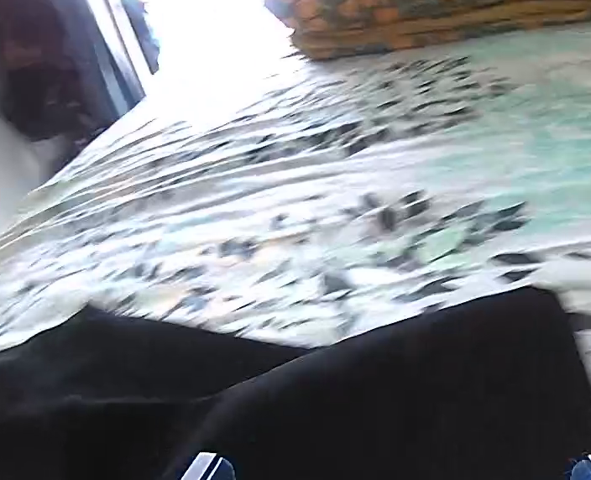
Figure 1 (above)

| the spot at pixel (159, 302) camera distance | 45 cm |
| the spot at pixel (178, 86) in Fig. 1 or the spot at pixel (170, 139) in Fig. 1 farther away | the spot at pixel (178, 86) in Fig. 1 |
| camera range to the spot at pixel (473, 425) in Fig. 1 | 19 cm |
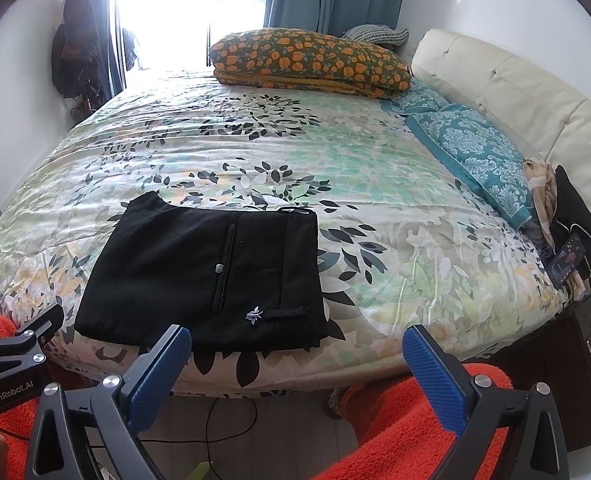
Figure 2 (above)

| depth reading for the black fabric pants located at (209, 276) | 28 cm |
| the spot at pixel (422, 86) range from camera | 104 cm |
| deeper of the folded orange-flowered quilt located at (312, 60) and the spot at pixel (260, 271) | the folded orange-flowered quilt located at (312, 60) |
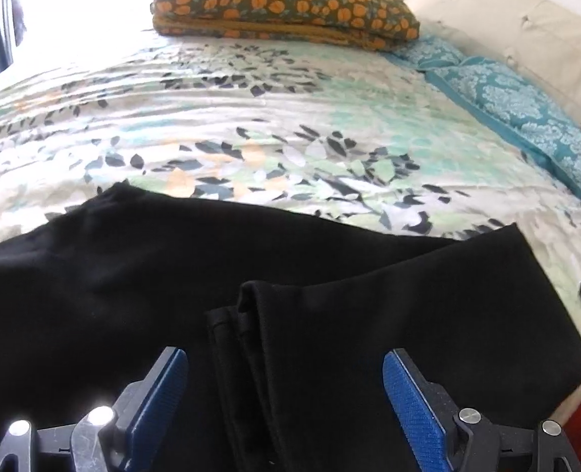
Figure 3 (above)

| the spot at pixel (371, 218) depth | 28 cm |
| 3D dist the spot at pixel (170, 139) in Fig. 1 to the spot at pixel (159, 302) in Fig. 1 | 63 cm |
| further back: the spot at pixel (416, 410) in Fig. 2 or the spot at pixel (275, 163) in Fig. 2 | the spot at pixel (275, 163) in Fig. 2 |
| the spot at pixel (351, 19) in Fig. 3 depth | 88 cm |
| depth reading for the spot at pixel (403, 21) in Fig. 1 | 106 cm |
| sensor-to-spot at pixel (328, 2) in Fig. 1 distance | 103 cm |
